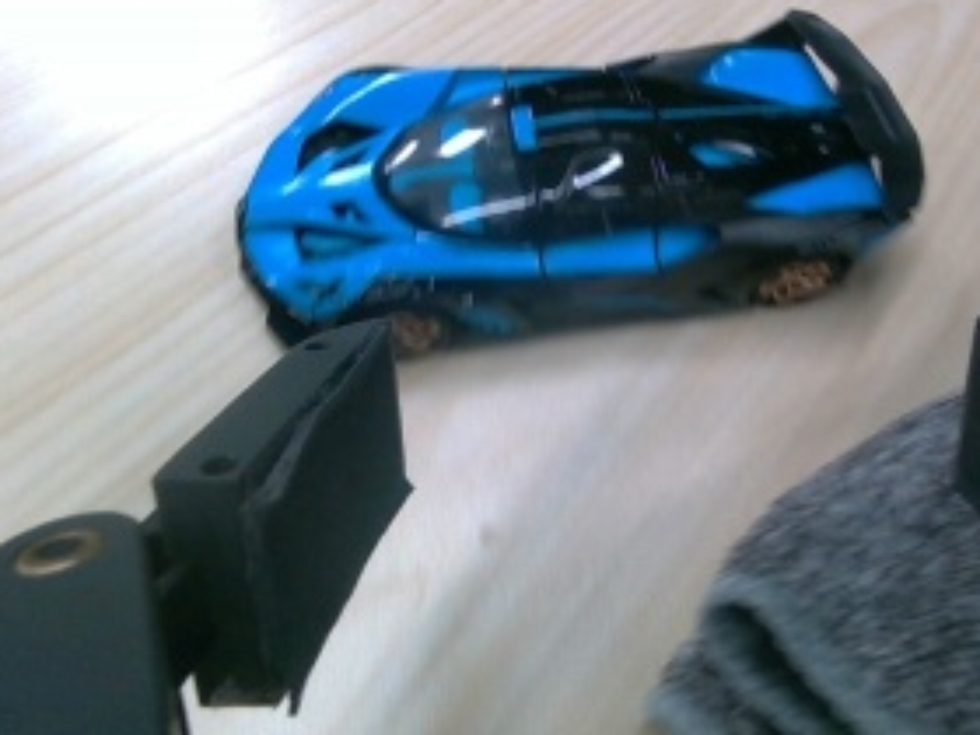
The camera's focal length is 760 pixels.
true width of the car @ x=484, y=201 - 6 cm
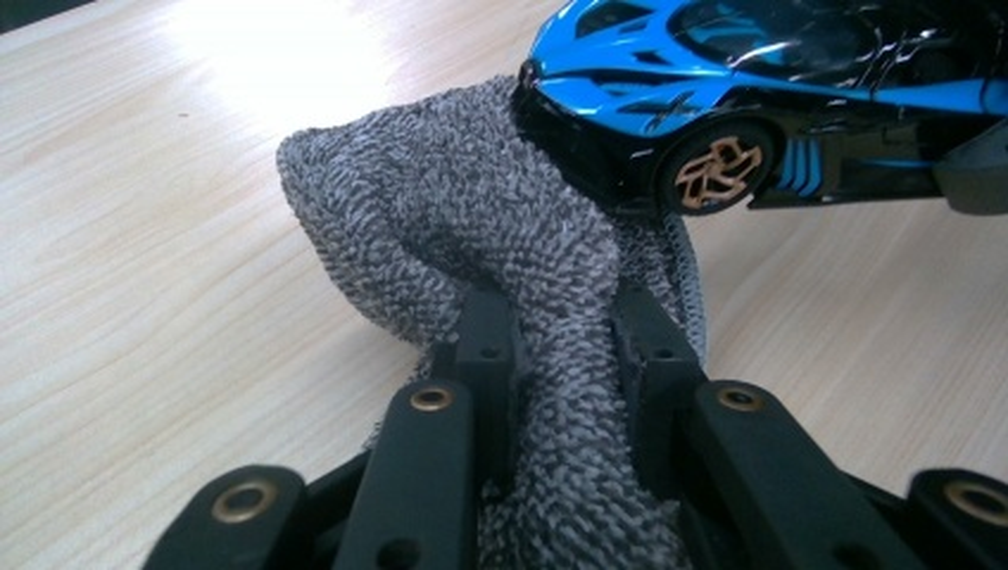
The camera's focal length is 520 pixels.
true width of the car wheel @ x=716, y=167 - 2 cm
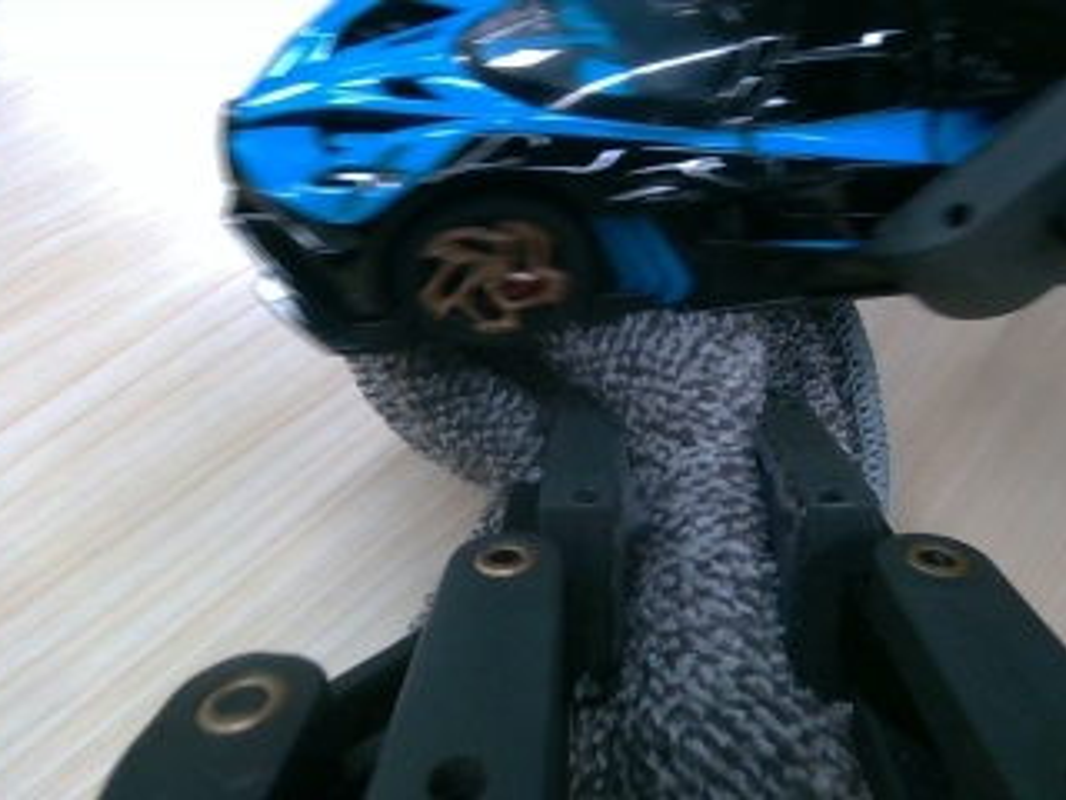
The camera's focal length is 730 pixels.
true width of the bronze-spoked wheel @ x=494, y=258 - 2 cm
